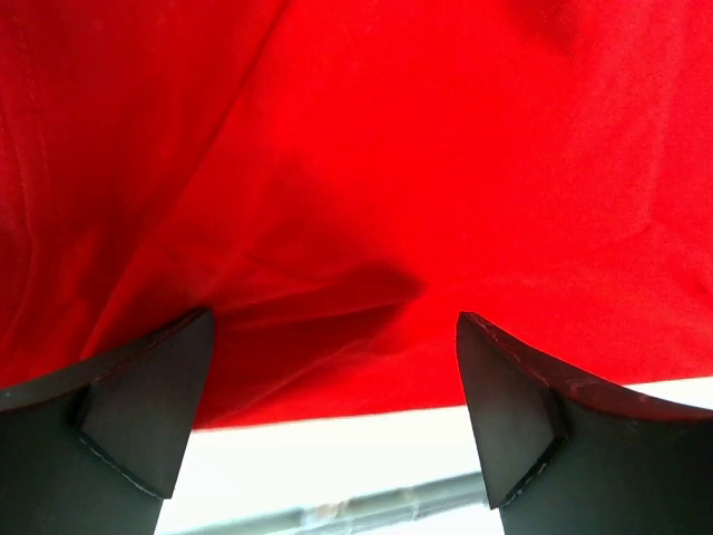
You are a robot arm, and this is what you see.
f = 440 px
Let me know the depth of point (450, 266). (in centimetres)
16.8
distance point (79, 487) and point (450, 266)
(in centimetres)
13.2
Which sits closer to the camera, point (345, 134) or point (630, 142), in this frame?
point (345, 134)
